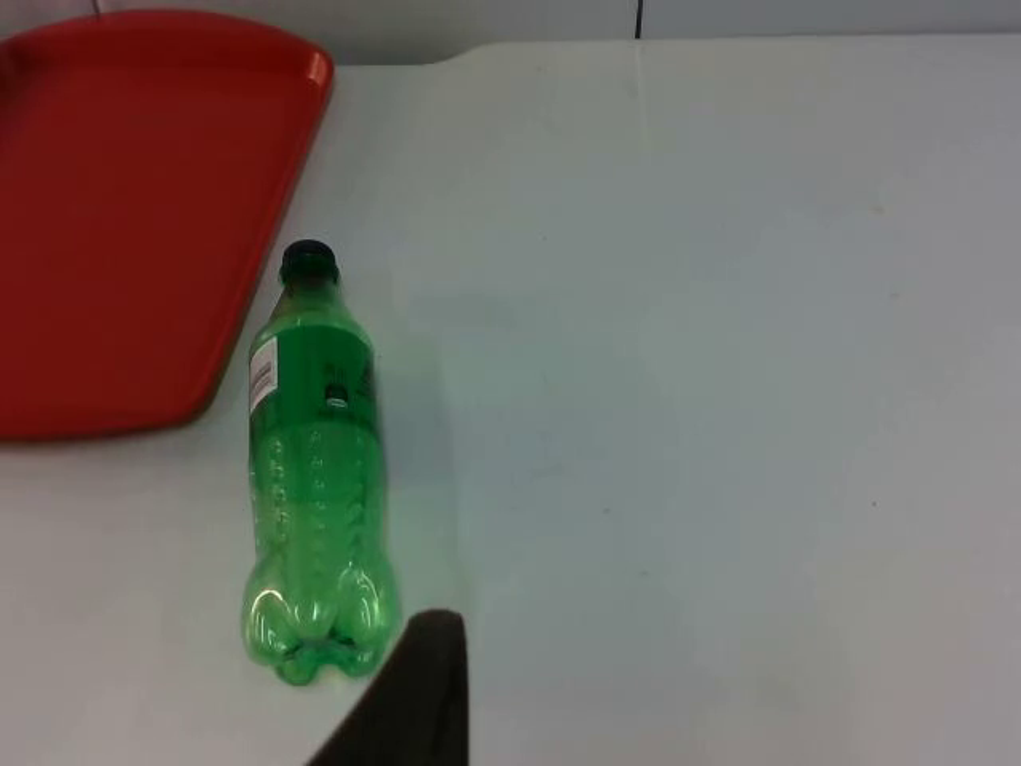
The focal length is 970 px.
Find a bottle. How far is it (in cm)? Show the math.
Location: (315, 481)
Opposite edges: (249, 468), (384, 454)
Apparent size = sqrt((384 - 249)^2 + (468 - 454)^2) = 136 px
Physical size: about 5.8 cm
Distance = focal length * physical size / apparent size = 970 * 5.8 / 136 = 41.4 cm
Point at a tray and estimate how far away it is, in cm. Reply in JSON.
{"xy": [130, 209], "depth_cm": 60.1}
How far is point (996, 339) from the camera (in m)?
0.519
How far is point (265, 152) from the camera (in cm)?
63.6
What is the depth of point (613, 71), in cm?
69.5
